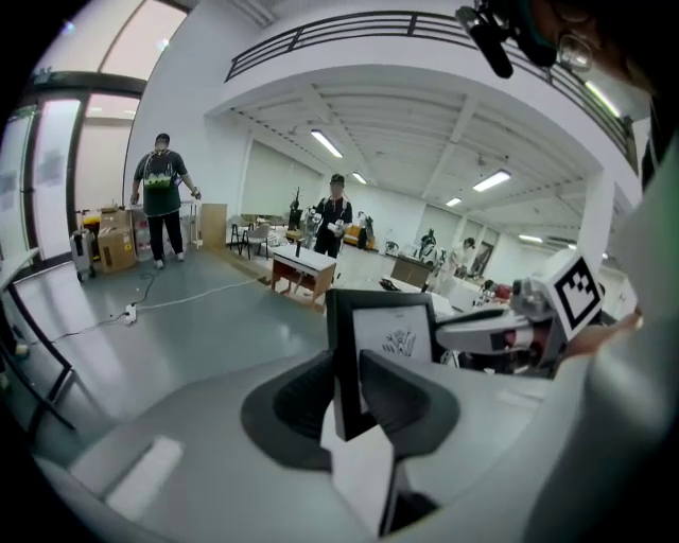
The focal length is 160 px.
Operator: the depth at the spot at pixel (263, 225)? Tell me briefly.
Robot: About 2.61 meters.
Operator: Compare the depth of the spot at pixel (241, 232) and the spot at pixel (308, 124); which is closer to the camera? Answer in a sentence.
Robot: The spot at pixel (308, 124) is nearer.
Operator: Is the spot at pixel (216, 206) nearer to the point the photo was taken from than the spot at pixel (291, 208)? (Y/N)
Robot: Y.
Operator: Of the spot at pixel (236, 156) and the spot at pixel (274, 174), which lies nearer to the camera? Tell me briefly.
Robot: Closer: the spot at pixel (236, 156)
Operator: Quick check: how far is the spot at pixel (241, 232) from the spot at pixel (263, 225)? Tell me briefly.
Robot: Close to 0.96 meters.
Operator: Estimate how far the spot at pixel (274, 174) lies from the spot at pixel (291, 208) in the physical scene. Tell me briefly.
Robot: Just about 1.08 meters.
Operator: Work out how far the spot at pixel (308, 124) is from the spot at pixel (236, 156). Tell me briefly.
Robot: Best guess: 1.61 meters.
